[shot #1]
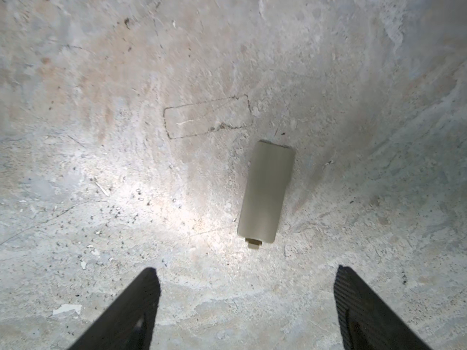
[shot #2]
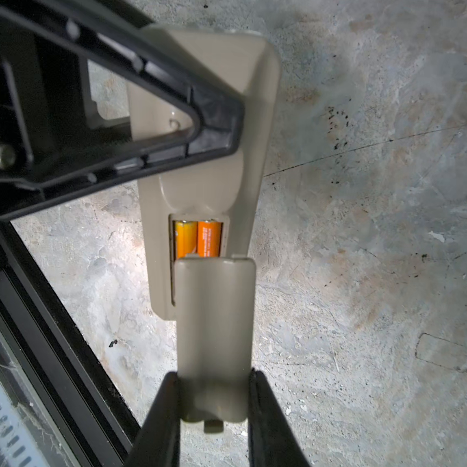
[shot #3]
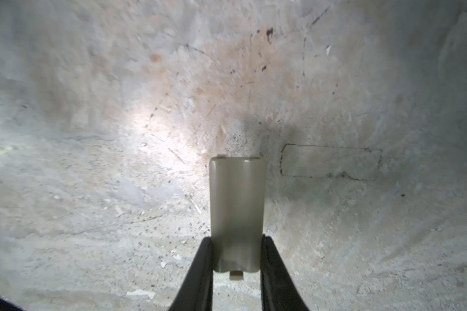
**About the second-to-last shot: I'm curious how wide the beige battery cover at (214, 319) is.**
0.024 m

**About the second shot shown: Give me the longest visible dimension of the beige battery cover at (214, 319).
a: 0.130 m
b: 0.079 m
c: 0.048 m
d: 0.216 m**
c

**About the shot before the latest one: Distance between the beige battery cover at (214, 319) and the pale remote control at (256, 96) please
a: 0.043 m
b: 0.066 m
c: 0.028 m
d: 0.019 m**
b

